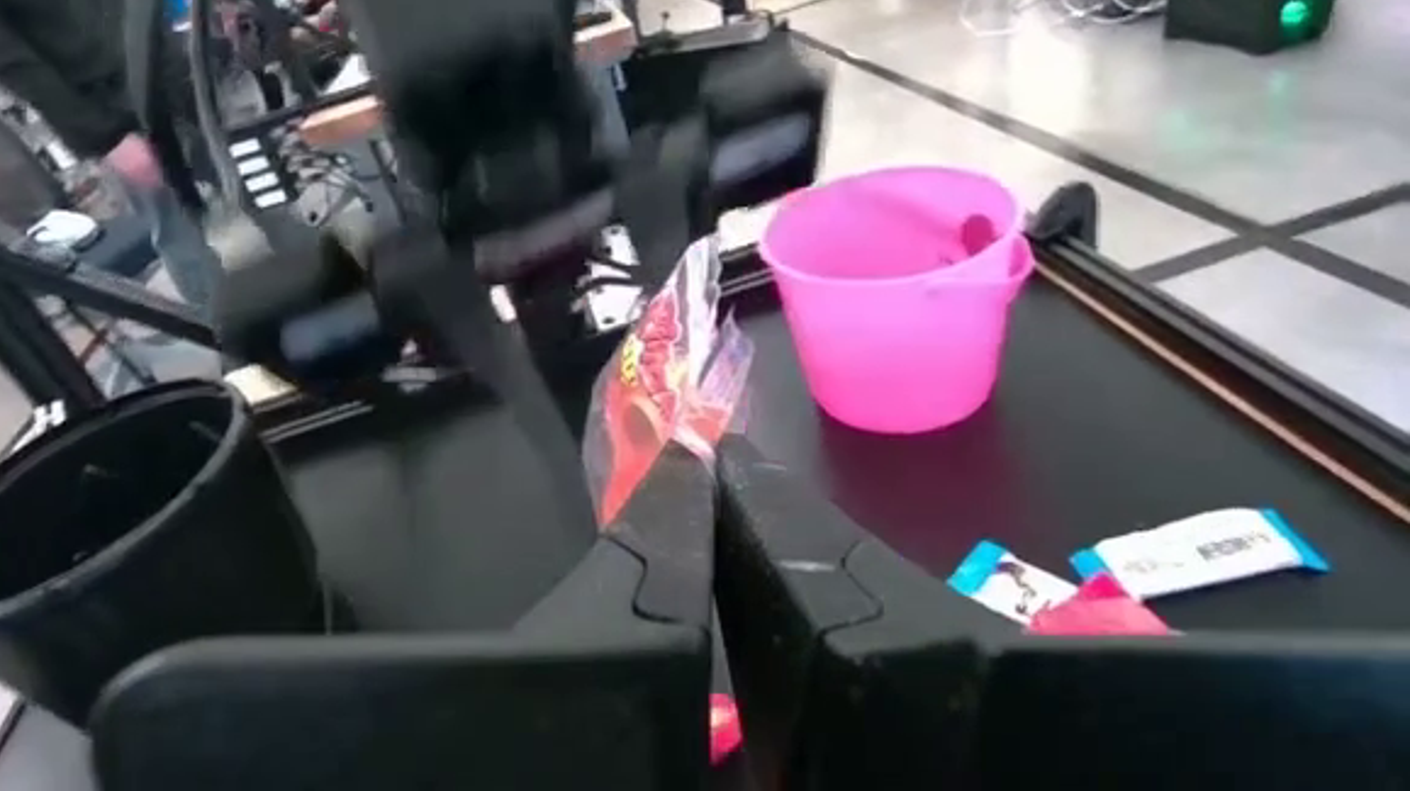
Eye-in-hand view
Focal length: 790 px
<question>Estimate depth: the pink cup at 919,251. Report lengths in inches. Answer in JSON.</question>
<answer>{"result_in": 20.6}</answer>
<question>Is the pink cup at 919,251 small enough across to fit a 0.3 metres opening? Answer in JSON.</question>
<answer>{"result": true}</answer>
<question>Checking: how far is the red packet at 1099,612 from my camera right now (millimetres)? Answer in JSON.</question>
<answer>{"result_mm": 332}</answer>
